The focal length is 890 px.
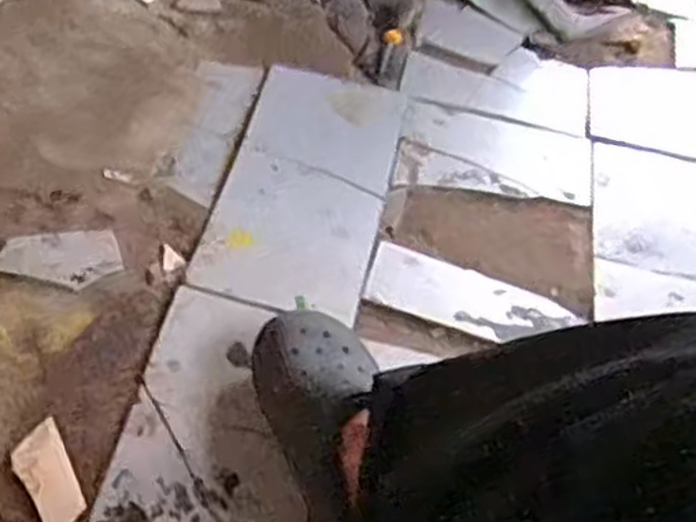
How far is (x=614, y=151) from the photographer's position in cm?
117.3

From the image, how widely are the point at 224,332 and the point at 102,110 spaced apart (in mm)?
383

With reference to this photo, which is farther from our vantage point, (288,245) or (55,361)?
(288,245)

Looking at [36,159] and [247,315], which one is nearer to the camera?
[247,315]

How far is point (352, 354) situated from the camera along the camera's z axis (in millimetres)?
867

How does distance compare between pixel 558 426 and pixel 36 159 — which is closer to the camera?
pixel 558 426

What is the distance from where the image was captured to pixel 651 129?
4.046ft

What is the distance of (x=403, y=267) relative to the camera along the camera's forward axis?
3.348 ft

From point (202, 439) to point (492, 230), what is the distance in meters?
0.434

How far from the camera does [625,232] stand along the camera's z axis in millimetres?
1123

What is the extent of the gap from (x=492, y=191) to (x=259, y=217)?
0.290m

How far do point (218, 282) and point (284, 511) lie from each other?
0.264 m

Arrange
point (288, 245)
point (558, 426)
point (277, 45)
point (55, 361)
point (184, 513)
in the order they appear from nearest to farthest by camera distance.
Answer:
point (558, 426) < point (184, 513) < point (55, 361) < point (288, 245) < point (277, 45)

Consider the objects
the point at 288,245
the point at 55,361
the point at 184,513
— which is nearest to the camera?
the point at 184,513

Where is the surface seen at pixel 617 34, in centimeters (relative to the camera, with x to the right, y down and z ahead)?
(39.9, -34.0, 137.4)

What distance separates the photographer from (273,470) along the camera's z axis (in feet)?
2.746

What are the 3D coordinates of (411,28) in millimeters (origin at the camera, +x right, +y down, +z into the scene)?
(91, -337, 1291)

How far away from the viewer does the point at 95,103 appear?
1118 mm

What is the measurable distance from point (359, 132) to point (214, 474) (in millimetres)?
500

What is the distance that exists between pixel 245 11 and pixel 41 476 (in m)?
0.744

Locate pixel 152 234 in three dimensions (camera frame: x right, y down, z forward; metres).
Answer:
(-0.223, -0.030, 1.000)

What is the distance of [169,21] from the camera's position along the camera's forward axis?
1.237m

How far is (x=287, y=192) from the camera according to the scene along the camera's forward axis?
1060 millimetres
